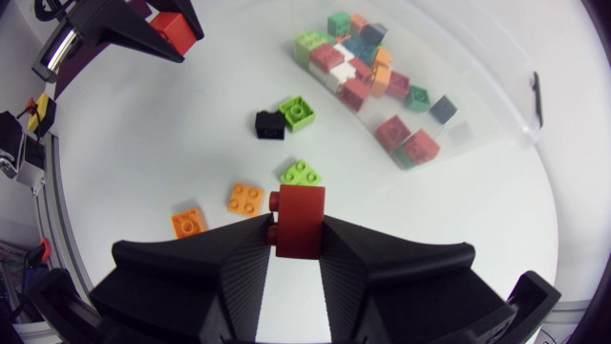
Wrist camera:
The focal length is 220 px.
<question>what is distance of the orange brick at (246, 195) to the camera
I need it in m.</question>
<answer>Roughly 0.210 meters</answer>
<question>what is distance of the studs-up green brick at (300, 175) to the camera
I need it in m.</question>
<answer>Roughly 0.220 meters</answer>
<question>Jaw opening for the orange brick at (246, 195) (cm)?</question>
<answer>Roughly 3.2 centimeters</answer>
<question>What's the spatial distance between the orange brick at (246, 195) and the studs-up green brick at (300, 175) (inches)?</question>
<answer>Roughly 2.3 inches</answer>
